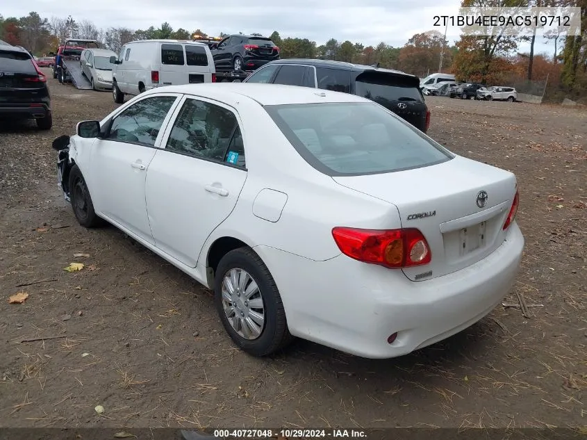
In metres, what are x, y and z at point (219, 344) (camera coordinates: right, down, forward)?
(-0.49, 0.84, 3.29)

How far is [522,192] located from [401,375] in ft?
16.9

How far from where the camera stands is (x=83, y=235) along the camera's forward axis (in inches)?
198

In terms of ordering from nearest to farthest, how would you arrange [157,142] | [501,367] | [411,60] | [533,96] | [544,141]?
1. [501,367]
2. [157,142]
3. [544,141]
4. [533,96]
5. [411,60]

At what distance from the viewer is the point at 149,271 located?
4.30m

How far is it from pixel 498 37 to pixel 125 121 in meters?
50.2

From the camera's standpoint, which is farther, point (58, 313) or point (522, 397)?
point (58, 313)

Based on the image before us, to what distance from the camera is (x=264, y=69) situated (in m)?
9.07

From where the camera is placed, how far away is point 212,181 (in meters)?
3.20

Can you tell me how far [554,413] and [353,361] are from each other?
1160 mm

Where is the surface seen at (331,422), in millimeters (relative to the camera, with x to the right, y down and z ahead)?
(200, 1081, 2607)

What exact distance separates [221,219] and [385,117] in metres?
1.51

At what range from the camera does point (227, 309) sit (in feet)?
10.6

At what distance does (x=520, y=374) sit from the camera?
304cm

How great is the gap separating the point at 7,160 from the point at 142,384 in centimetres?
636

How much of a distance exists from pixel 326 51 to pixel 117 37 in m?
30.9

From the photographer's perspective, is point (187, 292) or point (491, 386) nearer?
point (491, 386)

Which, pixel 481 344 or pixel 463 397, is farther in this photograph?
pixel 481 344

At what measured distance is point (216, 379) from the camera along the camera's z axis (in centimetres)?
292

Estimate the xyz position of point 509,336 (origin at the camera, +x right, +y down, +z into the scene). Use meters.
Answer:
(1.53, 0.82, 3.46)

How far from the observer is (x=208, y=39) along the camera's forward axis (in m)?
23.8

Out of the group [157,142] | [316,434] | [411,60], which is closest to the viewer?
[316,434]

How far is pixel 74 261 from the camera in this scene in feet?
14.5
